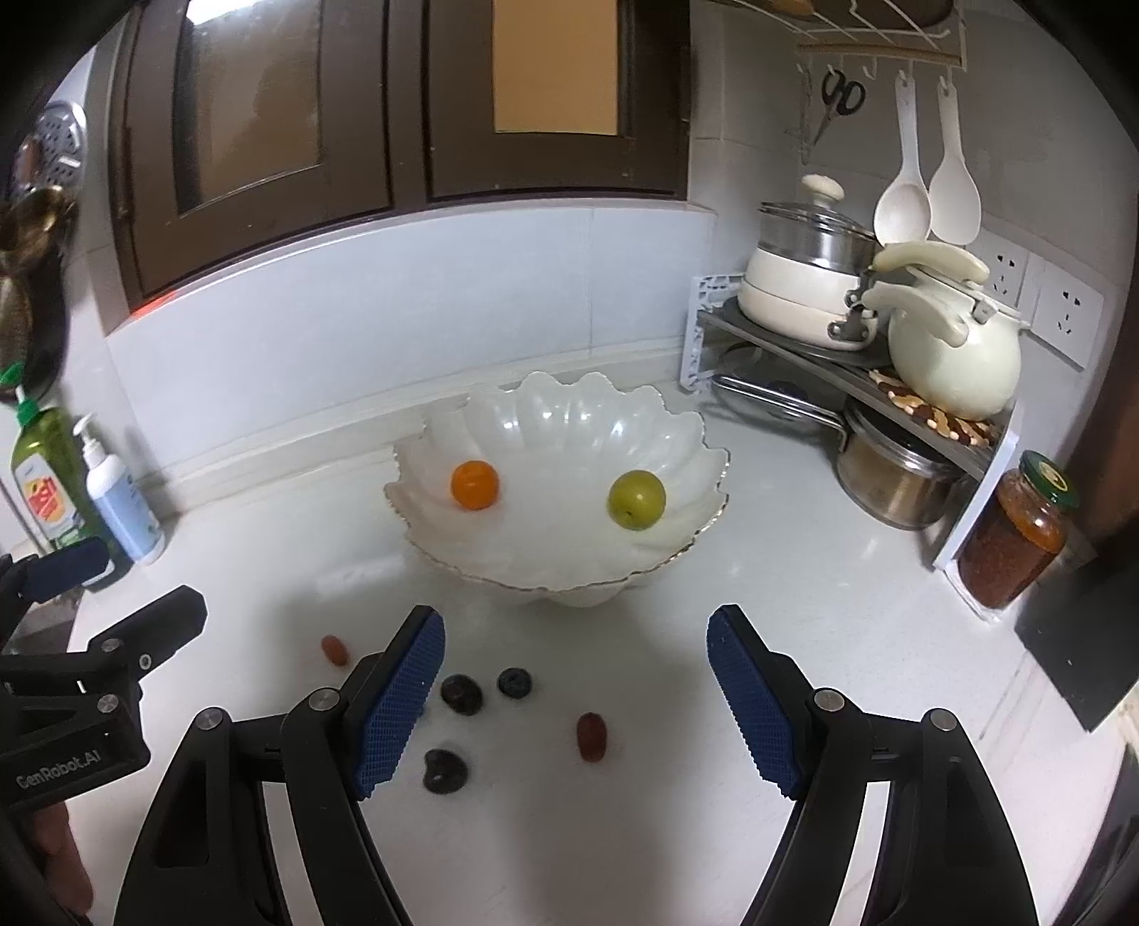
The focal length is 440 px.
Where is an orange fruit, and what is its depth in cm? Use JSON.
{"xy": [475, 485], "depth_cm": 37.4}
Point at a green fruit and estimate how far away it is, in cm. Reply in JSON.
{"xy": [635, 499], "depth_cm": 35.8}
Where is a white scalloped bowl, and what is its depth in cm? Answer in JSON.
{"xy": [683, 428], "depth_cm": 40.7}
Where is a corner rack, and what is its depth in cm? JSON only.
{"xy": [839, 371], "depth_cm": 36.6}
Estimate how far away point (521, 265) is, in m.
0.438
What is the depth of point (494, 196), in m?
0.428
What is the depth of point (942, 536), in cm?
36.4
